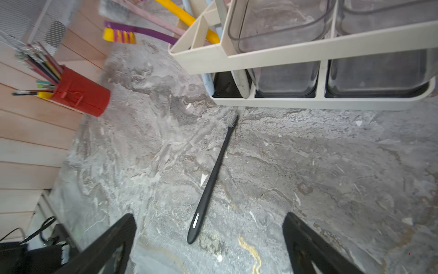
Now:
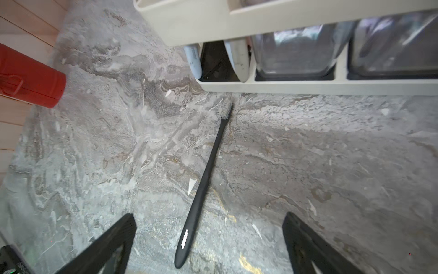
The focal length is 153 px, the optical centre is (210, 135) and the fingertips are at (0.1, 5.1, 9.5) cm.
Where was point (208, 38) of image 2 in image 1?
[216, 70]
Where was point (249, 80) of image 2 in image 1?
[250, 97]
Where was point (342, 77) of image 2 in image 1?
[321, 96]
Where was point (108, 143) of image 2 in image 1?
[140, 144]
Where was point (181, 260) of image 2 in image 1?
[192, 238]
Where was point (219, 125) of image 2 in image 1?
[227, 132]
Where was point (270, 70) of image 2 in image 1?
[266, 90]
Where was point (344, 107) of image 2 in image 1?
[326, 119]
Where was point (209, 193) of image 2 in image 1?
[217, 185]
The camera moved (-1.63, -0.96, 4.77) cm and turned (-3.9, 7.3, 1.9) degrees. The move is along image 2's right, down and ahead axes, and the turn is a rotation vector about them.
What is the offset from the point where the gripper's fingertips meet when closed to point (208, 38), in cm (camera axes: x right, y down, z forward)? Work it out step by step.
Match in image 1: (216, 70)
Lens distortion: small
With the camera's turn undone = (216, 70) rotated by (3.9, -7.3, -1.9) degrees = (194, 57)
Shift in y = 57 - 38 = 19 px
Pixels from centre = 57 - 135 = -78 px
Depth = (focal length * move down - pixels from centre * move ahead) / shift = (153 * (-0.96) - (-78) * 4.77) / 19 = (-146.88 - (-372.06)) / 19 = 225.18 / 19 = 11.9 cm
Right of the camera: about -0.1 cm
Down from the camera: about -7.0 cm
Offset = (right, down, depth) - fingertips = (-0.1, -7.0, 11.9) - (0.1, 5.1, 9.5) = (-0.2, -12.1, 2.4) cm
Between the fingers? no
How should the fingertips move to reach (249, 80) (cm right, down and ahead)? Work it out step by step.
Match in image 1: (250, 97)
Lens distortion: small
With the camera's turn undone = (250, 97) rotated by (3.9, -7.3, -1.9) degrees = (229, 86)
Shift in x = 229 - 249 = -20 px
Pixels from centre = 229 - 210 = 19 px
Depth = (focal length * move right - pixels from centre * move ahead) / shift = (153 * (-1.63) - 19 * 4.77) / (-20) = (-249.39 - 90.63) / (-20) = -340.02 / (-20) = 17.0 cm
Right of the camera: about 4.3 cm
Down from the camera: about -5.6 cm
Offset = (right, down, depth) - fingertips = (4.3, -5.6, 17.0) - (0.1, 5.1, 9.5) = (4.2, -10.7, 7.5) cm
Between the fingers? no
